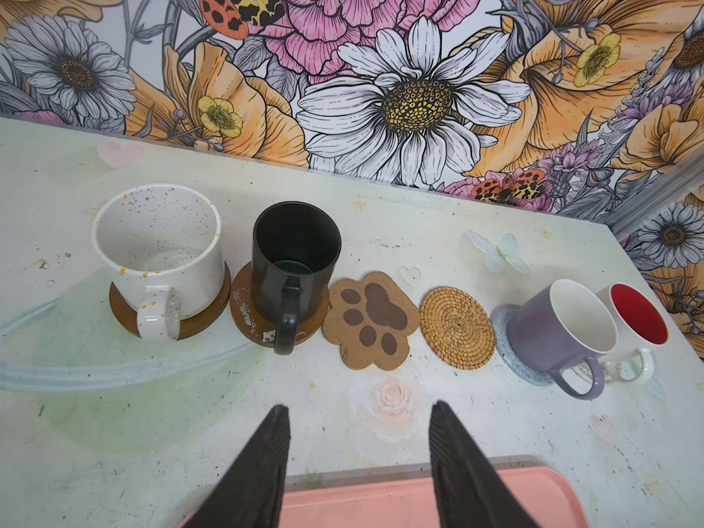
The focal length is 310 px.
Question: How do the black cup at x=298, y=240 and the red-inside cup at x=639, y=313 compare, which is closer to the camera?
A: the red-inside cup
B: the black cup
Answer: B

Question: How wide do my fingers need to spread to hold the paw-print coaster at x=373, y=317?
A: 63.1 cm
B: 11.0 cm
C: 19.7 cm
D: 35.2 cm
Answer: B

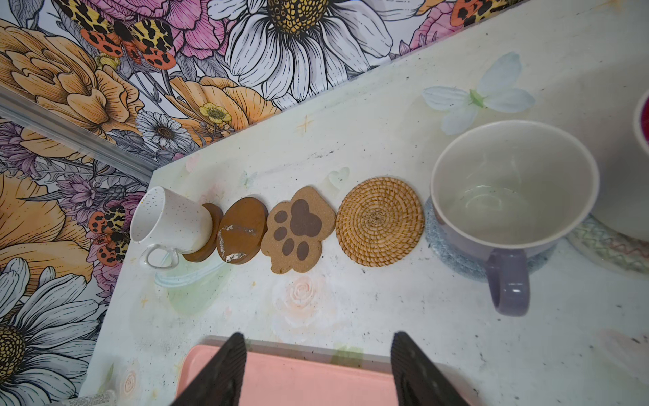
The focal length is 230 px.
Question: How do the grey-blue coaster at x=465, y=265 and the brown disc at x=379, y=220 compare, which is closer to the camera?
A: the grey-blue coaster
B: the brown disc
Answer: A

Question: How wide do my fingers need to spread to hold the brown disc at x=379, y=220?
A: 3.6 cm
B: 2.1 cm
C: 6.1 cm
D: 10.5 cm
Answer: D

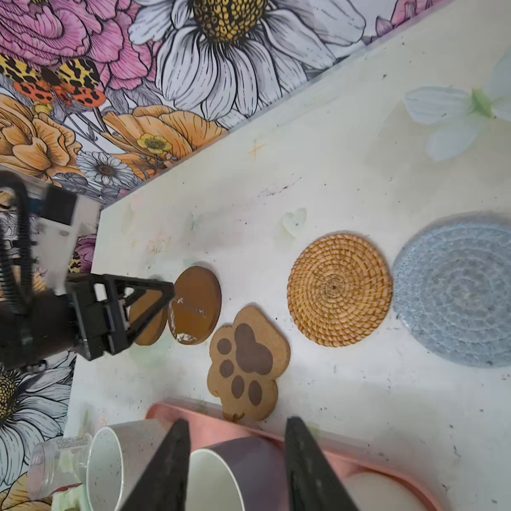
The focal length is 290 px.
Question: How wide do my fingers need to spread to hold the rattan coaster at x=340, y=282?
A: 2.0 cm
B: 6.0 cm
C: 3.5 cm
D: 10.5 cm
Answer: D

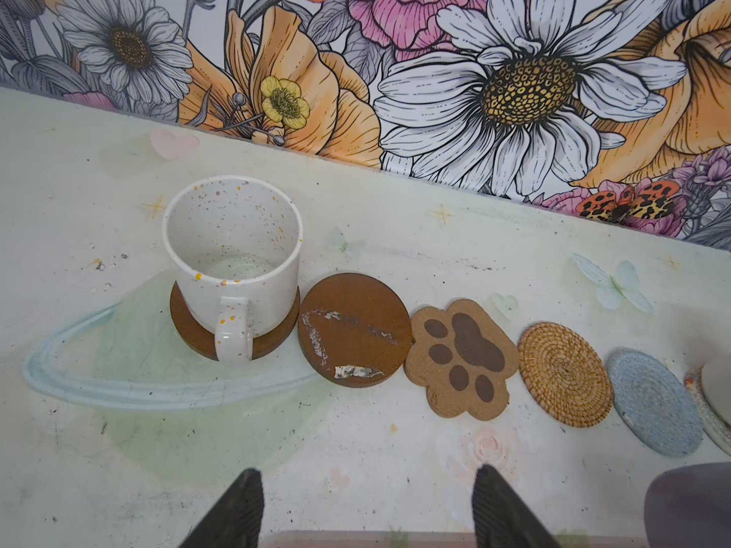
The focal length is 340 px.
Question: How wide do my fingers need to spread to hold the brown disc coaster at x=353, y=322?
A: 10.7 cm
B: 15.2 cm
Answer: A

